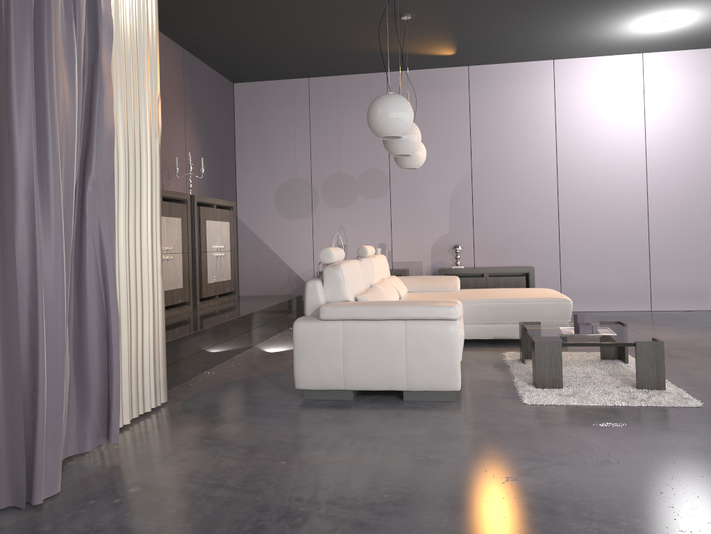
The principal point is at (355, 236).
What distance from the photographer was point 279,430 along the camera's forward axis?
2.93m

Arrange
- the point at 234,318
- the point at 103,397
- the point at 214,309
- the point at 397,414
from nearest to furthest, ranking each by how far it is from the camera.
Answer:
the point at 103,397 < the point at 397,414 < the point at 234,318 < the point at 214,309

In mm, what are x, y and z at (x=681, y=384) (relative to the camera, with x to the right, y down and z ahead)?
(1902, 864, 3588)

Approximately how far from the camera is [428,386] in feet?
11.0

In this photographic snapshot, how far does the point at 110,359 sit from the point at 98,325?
154 millimetres

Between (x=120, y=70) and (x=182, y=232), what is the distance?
2.51 metres

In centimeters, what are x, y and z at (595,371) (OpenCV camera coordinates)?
(155, 87, 397)

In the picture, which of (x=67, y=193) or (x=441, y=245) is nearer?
(x=67, y=193)

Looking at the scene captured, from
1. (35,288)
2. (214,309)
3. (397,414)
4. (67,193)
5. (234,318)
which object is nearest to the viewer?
(35,288)

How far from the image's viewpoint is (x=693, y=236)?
278 inches

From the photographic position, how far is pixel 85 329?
2.59 m

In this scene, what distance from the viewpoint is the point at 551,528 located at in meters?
1.86

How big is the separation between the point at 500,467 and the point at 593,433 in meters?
0.63

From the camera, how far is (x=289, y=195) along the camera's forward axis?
785 cm

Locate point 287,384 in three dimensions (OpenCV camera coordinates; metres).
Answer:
(-0.43, 0.93, 3.89)

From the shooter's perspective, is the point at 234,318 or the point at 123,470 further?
the point at 234,318

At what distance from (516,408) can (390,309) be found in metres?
0.83

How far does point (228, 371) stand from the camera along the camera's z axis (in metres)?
4.34

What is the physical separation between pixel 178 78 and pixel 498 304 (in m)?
3.97

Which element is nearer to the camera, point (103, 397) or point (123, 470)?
point (123, 470)

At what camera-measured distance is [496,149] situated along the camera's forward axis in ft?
24.4

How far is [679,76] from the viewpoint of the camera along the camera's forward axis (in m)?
7.10

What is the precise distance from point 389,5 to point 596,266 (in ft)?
12.8
